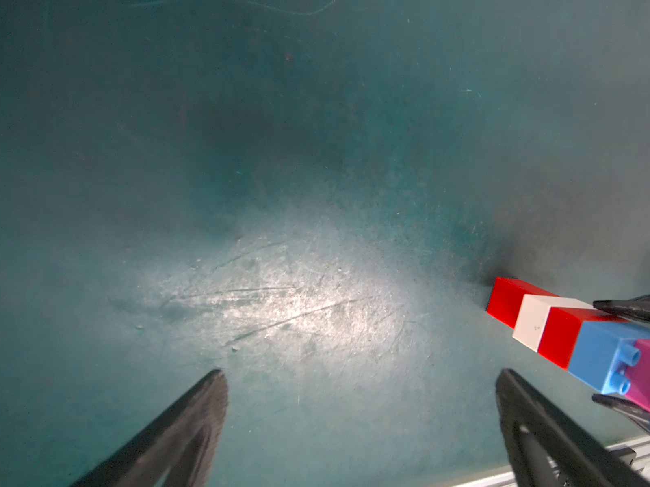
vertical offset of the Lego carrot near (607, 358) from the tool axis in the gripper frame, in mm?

37 mm down

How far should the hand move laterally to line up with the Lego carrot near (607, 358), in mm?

137 mm to the right

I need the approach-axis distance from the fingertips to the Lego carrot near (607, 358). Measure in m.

0.044 m

